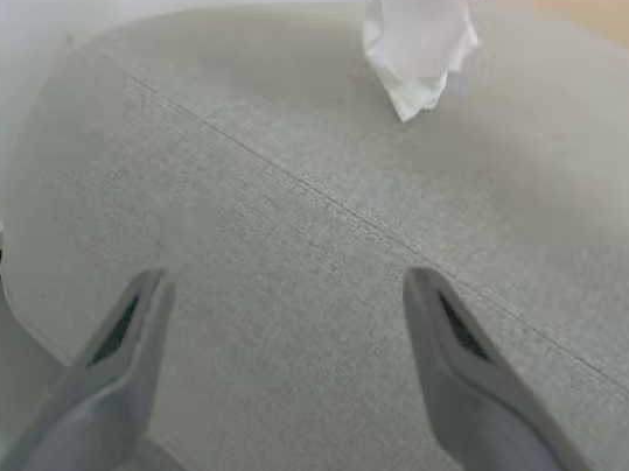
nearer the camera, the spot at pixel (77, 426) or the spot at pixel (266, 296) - the spot at pixel (77, 426)
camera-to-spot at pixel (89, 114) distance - 32.0 cm
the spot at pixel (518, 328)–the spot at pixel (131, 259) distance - 20.6 cm
